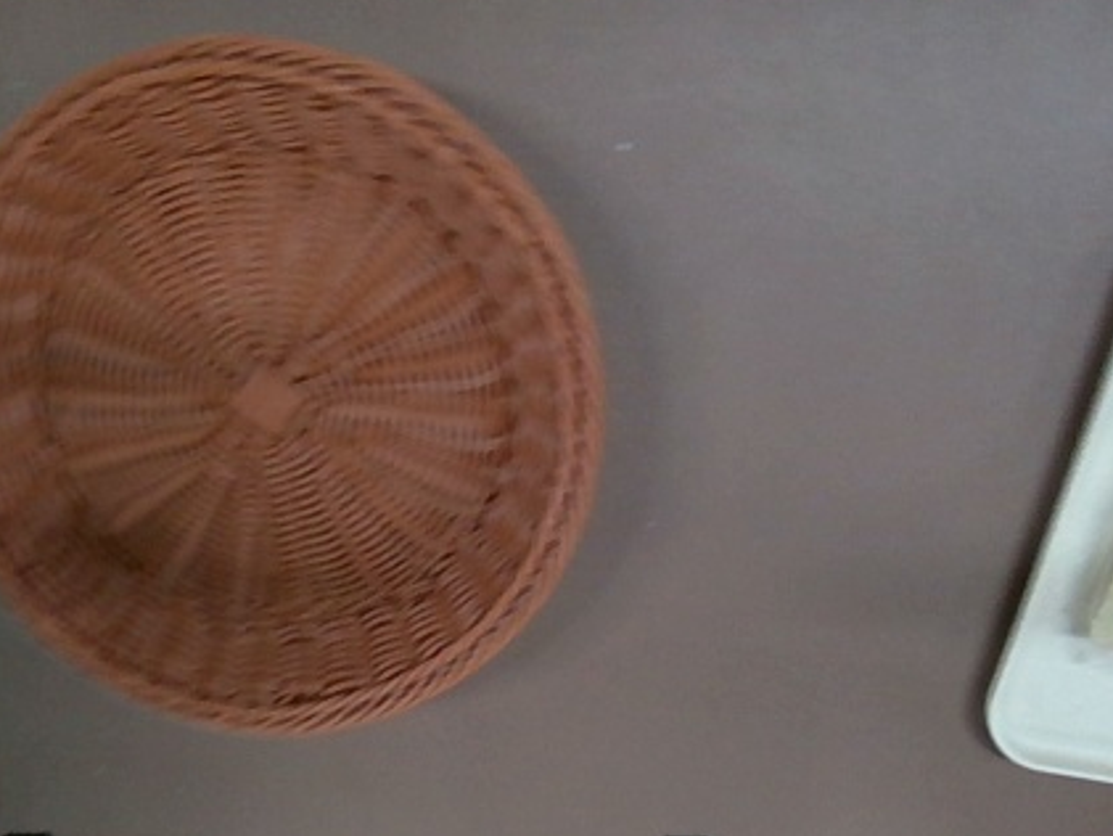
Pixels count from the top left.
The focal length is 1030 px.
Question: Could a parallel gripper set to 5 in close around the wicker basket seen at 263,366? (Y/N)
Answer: N

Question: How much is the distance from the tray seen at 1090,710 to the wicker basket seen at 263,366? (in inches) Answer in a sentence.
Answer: The distance of the tray seen at 1090,710 from the wicker basket seen at 263,366 is about 16.7 in.

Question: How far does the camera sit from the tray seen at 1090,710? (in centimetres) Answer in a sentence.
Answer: Relative to the camera, the tray seen at 1090,710 sits at a depth of 49.0 cm.

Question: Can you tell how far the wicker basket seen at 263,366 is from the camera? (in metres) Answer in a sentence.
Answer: The wicker basket seen at 263,366 has a depth from the camera of 0.463 m.

